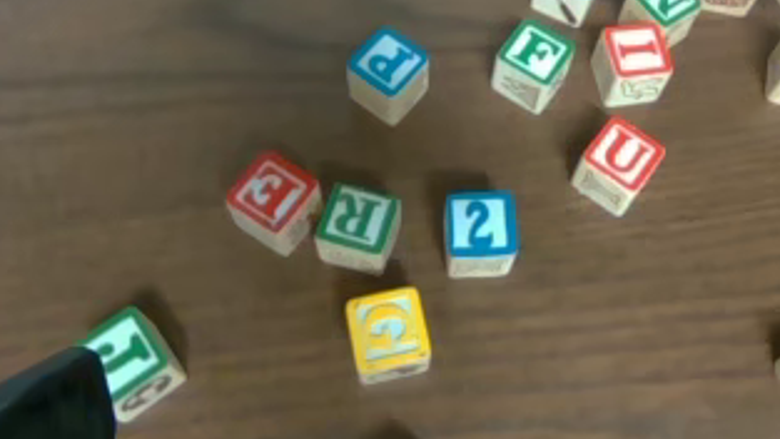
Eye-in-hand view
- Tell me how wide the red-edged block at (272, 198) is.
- 0.037 meters
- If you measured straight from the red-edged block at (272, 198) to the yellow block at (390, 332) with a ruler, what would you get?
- 0.078 meters
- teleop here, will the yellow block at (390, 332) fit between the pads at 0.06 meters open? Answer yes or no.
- yes
